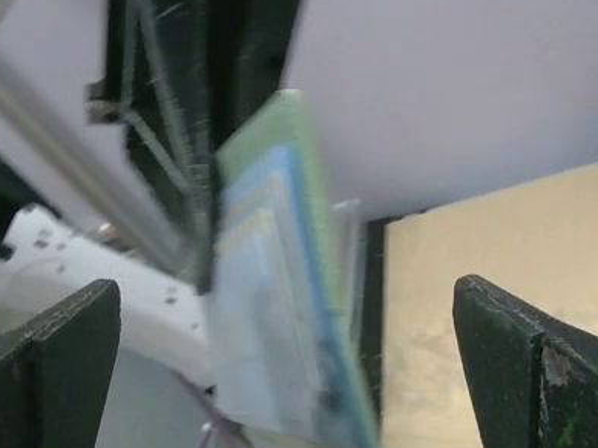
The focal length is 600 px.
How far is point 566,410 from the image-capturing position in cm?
8.9

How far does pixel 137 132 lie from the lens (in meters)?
0.242

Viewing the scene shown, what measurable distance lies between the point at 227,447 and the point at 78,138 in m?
0.414

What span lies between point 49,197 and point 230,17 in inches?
25.71

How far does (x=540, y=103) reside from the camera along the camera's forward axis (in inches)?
25.13

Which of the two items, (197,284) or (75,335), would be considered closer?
(75,335)

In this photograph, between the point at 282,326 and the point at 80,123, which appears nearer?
the point at 282,326

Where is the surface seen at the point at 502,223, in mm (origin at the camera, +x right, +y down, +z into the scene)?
(217, -1, 645)

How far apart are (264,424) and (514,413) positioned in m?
0.102

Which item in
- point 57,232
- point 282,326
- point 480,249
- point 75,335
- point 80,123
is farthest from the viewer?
point 80,123

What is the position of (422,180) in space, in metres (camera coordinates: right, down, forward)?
(0.150, -0.053, 0.736)

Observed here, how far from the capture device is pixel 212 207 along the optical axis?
0.667 ft

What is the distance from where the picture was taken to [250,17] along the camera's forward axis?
0.206 metres

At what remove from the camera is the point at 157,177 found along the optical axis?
0.779ft

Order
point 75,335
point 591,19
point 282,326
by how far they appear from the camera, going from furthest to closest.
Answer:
1. point 591,19
2. point 282,326
3. point 75,335

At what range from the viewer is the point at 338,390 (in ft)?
0.487

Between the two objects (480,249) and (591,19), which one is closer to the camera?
(591,19)

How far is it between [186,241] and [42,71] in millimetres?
561

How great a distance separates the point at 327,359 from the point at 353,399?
0.45 inches

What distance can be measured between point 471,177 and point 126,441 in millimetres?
511

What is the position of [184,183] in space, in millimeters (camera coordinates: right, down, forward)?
(-40, -14, 210)

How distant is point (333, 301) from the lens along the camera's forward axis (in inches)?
5.80

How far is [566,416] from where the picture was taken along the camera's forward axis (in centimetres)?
8.9
